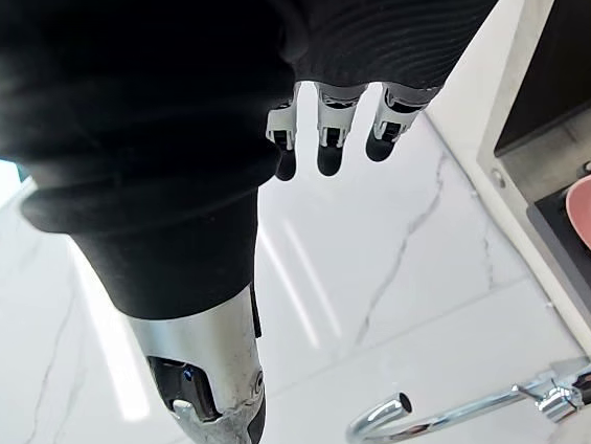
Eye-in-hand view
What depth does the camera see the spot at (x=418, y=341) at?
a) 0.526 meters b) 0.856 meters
a
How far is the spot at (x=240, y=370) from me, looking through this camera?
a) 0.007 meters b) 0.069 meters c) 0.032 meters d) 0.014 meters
b
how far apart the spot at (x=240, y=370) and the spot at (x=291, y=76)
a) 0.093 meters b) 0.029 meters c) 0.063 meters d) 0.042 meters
c
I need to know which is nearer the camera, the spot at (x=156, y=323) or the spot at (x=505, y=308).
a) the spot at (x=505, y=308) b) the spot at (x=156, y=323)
b
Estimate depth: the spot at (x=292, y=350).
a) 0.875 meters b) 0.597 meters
b
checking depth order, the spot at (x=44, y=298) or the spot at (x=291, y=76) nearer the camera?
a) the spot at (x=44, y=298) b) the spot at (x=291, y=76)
b
